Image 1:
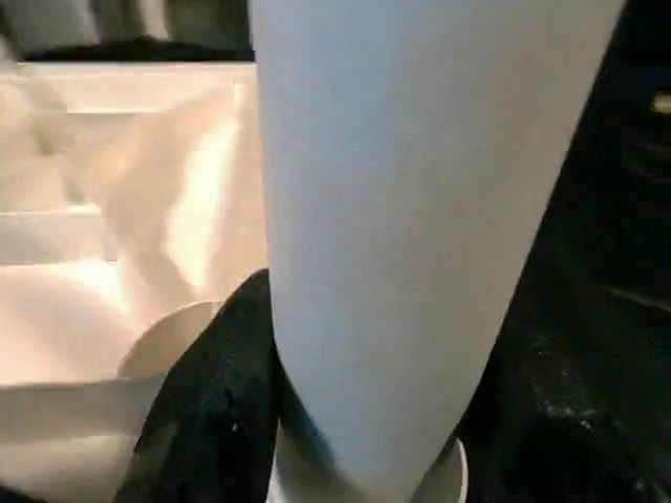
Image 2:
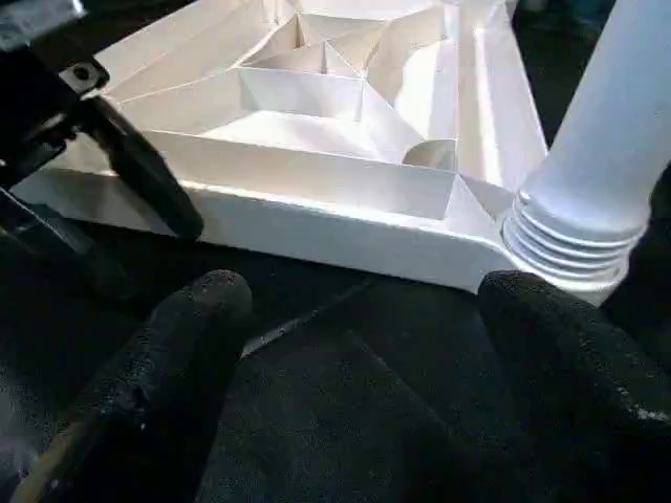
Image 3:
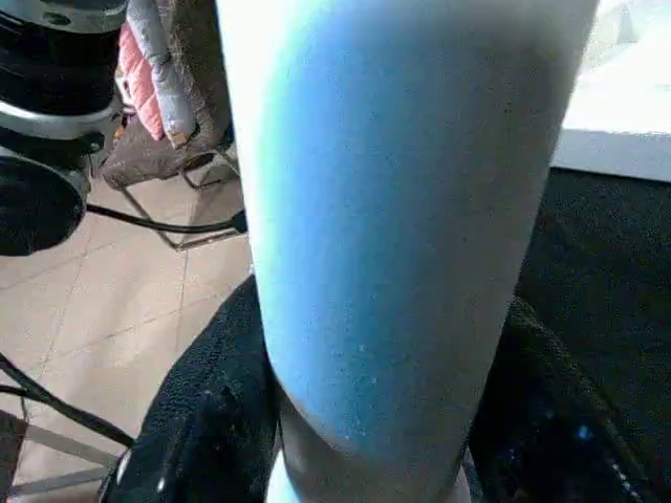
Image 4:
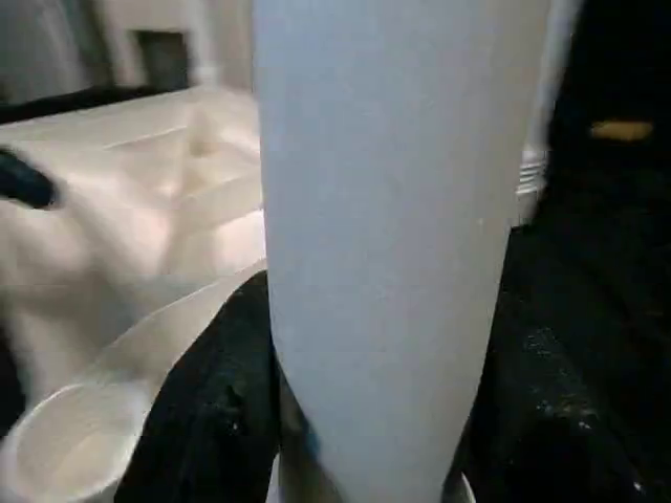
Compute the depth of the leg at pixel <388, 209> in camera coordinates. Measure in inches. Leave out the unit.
2.3
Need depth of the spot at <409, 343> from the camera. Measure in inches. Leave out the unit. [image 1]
2.4
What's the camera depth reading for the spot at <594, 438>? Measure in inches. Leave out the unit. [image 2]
2.5
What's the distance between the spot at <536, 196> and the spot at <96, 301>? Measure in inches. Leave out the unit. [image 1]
8.9
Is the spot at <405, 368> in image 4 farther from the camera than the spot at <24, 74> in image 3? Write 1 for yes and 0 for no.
0
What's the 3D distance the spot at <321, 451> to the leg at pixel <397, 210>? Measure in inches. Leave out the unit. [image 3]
2.0
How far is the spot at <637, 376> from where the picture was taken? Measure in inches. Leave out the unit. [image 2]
2.5
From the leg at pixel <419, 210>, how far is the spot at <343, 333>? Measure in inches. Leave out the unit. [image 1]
0.9
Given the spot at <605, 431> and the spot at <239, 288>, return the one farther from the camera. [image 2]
spot at <239, 288>
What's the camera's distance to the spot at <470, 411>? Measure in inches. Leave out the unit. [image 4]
3.0
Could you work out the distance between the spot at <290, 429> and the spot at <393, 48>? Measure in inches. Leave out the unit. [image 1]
2.6
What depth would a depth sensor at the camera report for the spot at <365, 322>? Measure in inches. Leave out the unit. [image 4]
2.6
